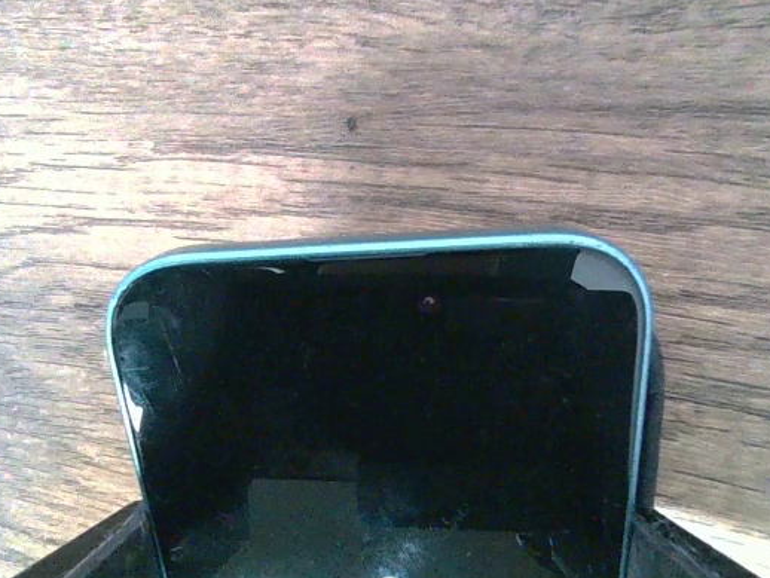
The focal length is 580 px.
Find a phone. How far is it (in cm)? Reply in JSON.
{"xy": [387, 431], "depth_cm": 7.7}
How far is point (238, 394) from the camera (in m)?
0.077
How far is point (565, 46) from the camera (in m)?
0.098
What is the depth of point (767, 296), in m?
0.096
